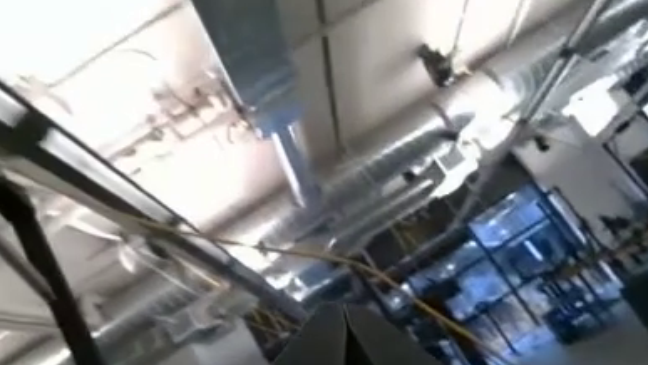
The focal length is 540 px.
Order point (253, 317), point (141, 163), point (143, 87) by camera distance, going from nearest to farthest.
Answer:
point (143, 87), point (141, 163), point (253, 317)

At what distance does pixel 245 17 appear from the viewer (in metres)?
2.375

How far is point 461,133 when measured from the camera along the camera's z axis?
4.926m

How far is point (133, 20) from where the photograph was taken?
247.6cm

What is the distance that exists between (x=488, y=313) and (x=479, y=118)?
1773mm

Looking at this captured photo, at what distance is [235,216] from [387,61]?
1.739 m

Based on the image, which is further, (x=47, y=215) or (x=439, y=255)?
(x=439, y=255)

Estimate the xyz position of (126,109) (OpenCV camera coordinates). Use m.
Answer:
(-1.049, -0.382, 2.869)

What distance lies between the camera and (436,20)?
3.942 meters

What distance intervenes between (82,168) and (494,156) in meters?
4.463

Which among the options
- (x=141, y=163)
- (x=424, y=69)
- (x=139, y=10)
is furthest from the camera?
(x=424, y=69)

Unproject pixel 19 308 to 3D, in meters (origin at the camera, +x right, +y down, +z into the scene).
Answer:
(-2.154, 0.889, 3.654)

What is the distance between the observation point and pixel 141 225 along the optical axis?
2.277 meters

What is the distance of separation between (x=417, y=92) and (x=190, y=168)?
2.119 m

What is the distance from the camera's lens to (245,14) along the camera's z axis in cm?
235.7

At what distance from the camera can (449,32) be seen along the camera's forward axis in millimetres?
4157

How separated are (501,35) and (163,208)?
334.7cm

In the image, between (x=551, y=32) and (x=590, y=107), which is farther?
(x=590, y=107)

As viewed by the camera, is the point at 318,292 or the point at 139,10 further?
the point at 318,292

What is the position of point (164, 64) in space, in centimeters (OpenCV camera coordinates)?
(-81.4, -59.7, 279.1)

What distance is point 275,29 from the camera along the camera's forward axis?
254.3 centimetres

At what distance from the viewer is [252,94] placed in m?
2.829

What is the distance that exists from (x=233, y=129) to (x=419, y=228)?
2.689m
